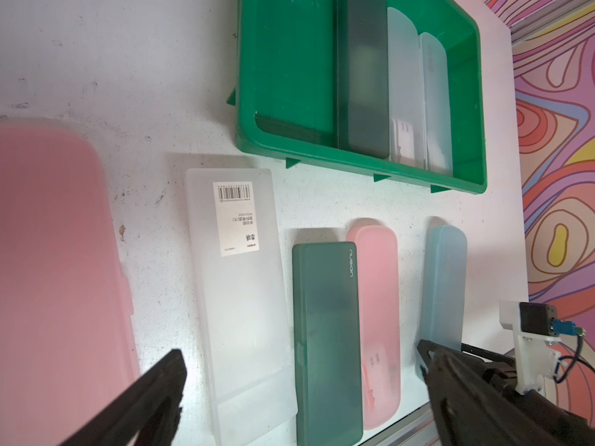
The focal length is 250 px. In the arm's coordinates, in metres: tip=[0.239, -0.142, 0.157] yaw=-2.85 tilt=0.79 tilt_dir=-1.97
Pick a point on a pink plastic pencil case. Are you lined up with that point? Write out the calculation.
Pink plastic pencil case: pixel (376, 240)
Spot straight below the gripper: (221, 306)
Gap right in the image ≈ 0.183 m
Gap up in the image ≈ 0.052 m
Image right, in the arm's axes = (cos(yaw), sin(yaw)) = (cos(-2.85), sin(-2.85)) = (-0.958, -0.287)
Image up, in the arm's axes = (-sin(yaw), cos(yaw)) = (0.287, -0.958)
Move = gap right × image right + gap up × image up = 0.183 × (-0.958, -0.287) + 0.052 × (0.287, -0.958) = (-0.160, -0.102) m
Goal = tip + move = (0.239, -0.142) + (-0.160, -0.102) = (0.079, -0.244) m
Length of the move = √((-0.160)² + (-0.102)²) = 0.190 m
Lined up (within 0.02 m)? 0.190 ≥ 0.02, so no
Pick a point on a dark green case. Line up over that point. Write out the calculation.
Dark green case: pixel (328, 373)
Spot straight below the gripper: (221, 306)
Gap right in the image ≈ 0.109 m
Gap up in the image ≈ -0.073 m
Image right, in the arm's axes = (cos(yaw), sin(yaw)) = (cos(-2.85), sin(-2.85)) = (-0.958, -0.287)
Image up, in the arm's axes = (-sin(yaw), cos(yaw)) = (0.287, -0.958)
Move = gap right × image right + gap up × image up = 0.109 × (-0.958, -0.287) + (-0.073) × (0.287, -0.958) = (-0.125, 0.039) m
Goal = tip + move = (0.239, -0.142) + (-0.125, 0.039) = (0.114, -0.103) m
Length of the move = √((-0.125)² + 0.039²) = 0.131 m
Lined up already (within 0.02 m)? 0.131 ≥ 0.02, so no
